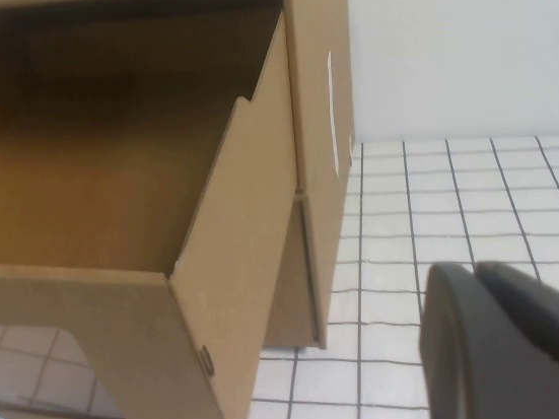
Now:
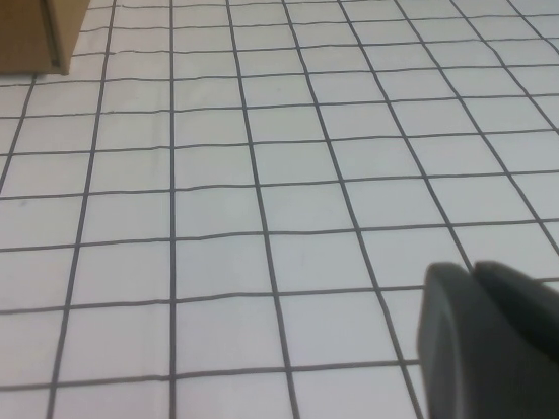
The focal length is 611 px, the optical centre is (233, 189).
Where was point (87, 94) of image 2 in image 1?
[345, 376]
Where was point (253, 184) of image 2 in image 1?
out of view
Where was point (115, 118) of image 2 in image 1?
[374, 412]
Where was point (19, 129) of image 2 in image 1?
[289, 417]
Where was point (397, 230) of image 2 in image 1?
out of view
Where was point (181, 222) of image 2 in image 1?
out of view
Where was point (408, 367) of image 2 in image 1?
out of view
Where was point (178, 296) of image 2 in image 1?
out of view
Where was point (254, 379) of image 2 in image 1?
out of view
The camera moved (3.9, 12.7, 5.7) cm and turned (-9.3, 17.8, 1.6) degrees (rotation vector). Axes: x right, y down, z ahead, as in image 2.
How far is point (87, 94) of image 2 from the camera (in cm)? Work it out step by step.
In image 1: (345, 376)
Lens distortion: small
Corrected for the turn = (345, 376) rotated by (9.3, -17.8, -1.6) degrees = (156, 270)
Parallax in y = 270 - 94 = 176 px
Pixels from centre = 270 - 189 = 81 px
Depth = (focal length · move down - pixels from centre · move ahead) / parallax = (611 · 12.7 - 81 · 5.7) / 176 = (7759.7 - 461.7) / 176 = 7298 / 176 = 41.5 cm
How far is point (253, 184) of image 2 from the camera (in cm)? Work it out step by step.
In image 1: out of view, so can't triangulate
Depth by eye ≈ 34.8 cm
